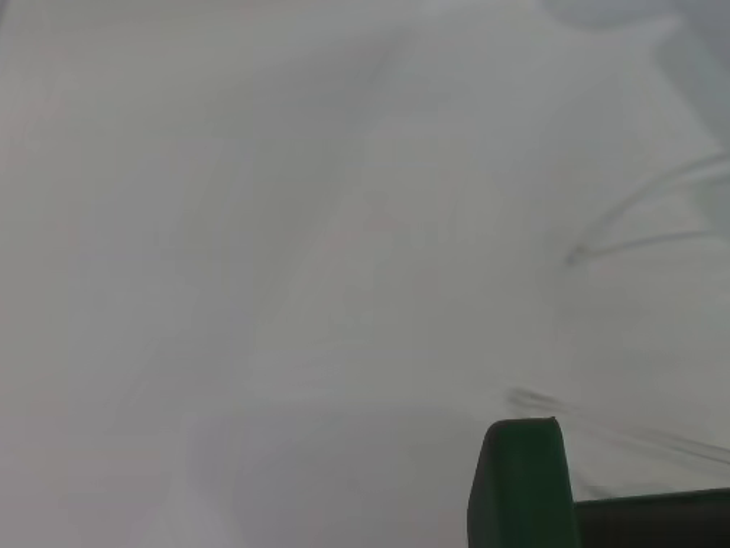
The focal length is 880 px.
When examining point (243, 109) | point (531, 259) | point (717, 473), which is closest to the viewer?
point (717, 473)

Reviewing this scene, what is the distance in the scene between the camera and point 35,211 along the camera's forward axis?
1.501 ft

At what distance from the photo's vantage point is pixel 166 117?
0.480 m

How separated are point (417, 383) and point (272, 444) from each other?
0.061m

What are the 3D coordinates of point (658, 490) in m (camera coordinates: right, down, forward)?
(0.097, 0.072, 0.295)

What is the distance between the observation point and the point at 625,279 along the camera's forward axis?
13.67 inches

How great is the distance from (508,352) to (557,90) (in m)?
0.143

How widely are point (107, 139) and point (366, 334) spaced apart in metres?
0.208

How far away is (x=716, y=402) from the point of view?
0.308 meters

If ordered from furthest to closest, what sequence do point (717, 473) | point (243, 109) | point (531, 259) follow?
point (243, 109) → point (531, 259) → point (717, 473)

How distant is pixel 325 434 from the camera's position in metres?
0.338

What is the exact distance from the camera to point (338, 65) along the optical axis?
18.48 inches

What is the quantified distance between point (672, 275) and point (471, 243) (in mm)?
81

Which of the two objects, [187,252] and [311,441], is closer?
[311,441]

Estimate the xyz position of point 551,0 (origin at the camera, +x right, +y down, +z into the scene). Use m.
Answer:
(0.094, -0.138, 0.456)

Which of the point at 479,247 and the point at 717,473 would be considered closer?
the point at 717,473

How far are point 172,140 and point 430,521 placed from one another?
0.842ft

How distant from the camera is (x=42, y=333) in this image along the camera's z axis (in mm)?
406

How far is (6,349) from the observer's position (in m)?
0.405

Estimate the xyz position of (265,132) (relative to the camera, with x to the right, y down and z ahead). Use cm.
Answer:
(-5.1, -7.3, 45.3)

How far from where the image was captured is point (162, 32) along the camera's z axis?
20.71 inches

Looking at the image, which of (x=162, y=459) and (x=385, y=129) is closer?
(x=162, y=459)
